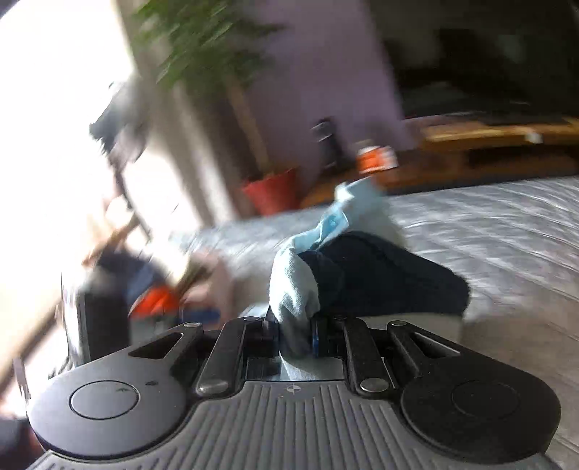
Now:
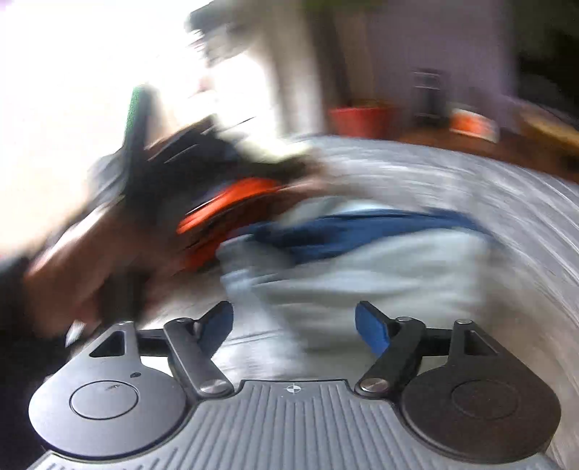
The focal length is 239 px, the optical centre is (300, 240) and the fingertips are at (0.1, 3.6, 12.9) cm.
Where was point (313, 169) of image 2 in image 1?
[212, 268]
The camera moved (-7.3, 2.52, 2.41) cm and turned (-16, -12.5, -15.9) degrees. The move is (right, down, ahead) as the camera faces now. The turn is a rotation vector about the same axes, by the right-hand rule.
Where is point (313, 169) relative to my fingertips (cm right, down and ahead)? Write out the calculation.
In image 1: (212, 268)
Lens distortion: too large to triangulate
Depth ≈ 31.6 cm
Right of the camera ≈ 1.8 cm
Down from the camera ≈ -9.8 cm
Offset = (right, down, depth) - fingertips = (1.8, -9.8, 31.6) - (0.1, 3.6, 12.9) = (1.7, -13.4, 18.7) cm
Between the fingers? no
